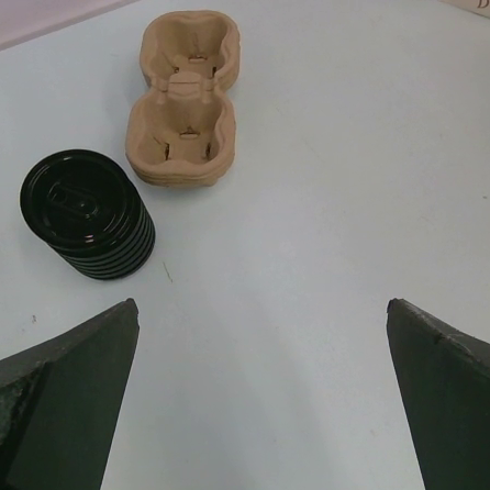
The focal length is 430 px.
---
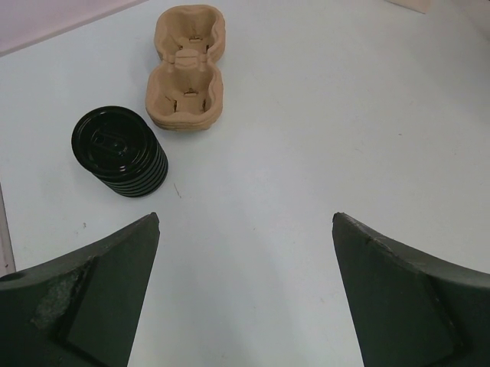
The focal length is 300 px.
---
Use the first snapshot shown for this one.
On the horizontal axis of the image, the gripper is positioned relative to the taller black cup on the right.
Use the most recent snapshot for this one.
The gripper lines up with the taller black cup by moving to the left.
